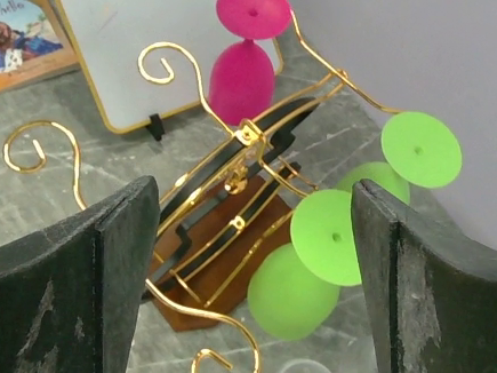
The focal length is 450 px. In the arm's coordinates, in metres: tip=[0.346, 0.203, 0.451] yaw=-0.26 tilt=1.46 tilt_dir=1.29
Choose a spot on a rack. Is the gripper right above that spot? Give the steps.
Rack: at (241, 141)
Where the gripper would land: (184, 352)
Gap right in the image ≈ 0.014 m
Gap up in the image ≈ 0.111 m
Image right, in the arm's axes = (cos(yaw), sin(yaw)) = (cos(-0.26), sin(-0.26)) = (0.966, -0.257)
Image up, in the arm's axes = (-sin(yaw), cos(yaw)) = (0.257, 0.966)
Move = gap right × image right + gap up × image up = 0.014 × (0.966, -0.257) + 0.111 × (0.257, 0.966) = (0.042, 0.104) m
Target = tip + move = (0.346, 0.203) + (0.042, 0.104) = (0.388, 0.307) m
Length of the move = √(0.042² + 0.104²) = 0.112 m
Lined up (within 0.02 m)? 0.112 ≥ 0.02, so no
